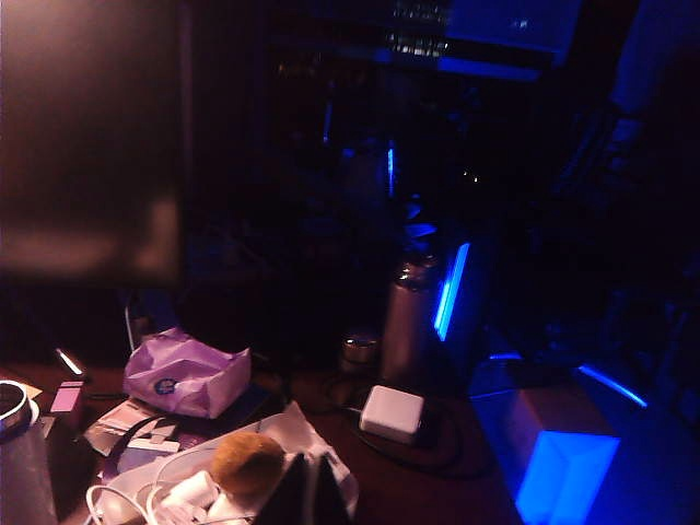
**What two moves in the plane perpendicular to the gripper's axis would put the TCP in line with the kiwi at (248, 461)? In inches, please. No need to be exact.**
Left: 4 inches and down: 13 inches

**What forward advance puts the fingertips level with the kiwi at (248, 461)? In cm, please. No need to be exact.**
27 centimeters

